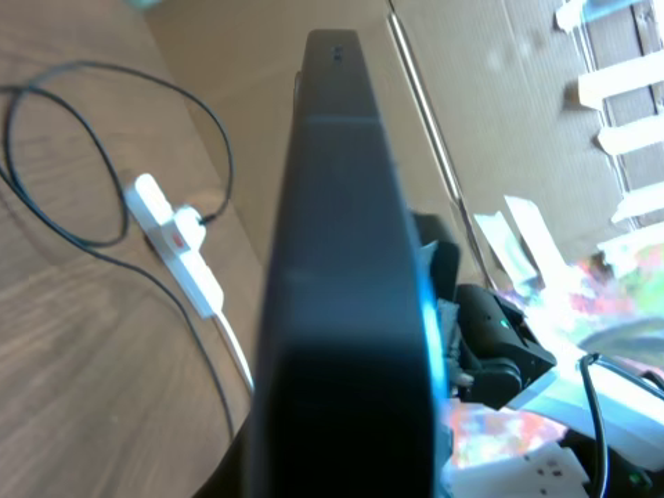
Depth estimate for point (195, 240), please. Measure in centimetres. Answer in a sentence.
Along the camera's viewing axis, point (195, 240) is 56.1 centimetres out.

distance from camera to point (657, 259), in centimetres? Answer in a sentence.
In this image, the depth of point (657, 259) is roughly 95.7 centimetres.

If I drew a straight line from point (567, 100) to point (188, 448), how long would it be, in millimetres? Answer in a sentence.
The 3D distance between point (567, 100) and point (188, 448) comes to 878 millimetres.

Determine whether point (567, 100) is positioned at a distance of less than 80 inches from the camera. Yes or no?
Yes.

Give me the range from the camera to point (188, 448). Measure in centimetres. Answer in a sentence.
The depth of point (188, 448) is 46.5 centimetres.

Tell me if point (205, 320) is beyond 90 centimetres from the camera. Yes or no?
No.

